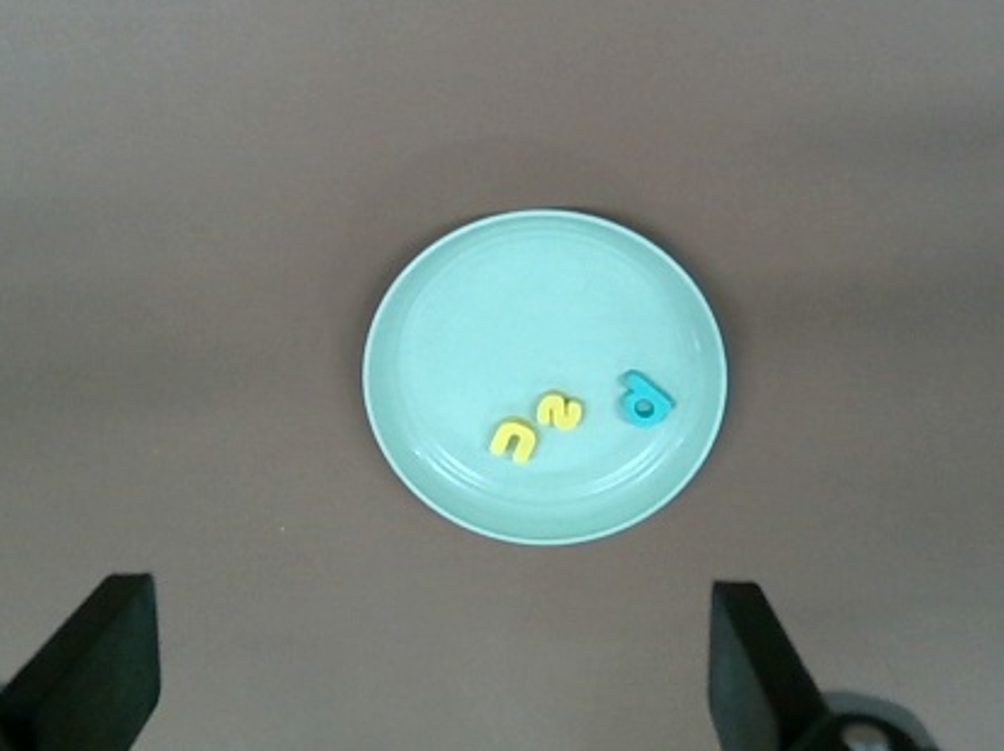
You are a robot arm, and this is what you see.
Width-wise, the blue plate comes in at 7.8 in.
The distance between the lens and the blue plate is 20.6 in.
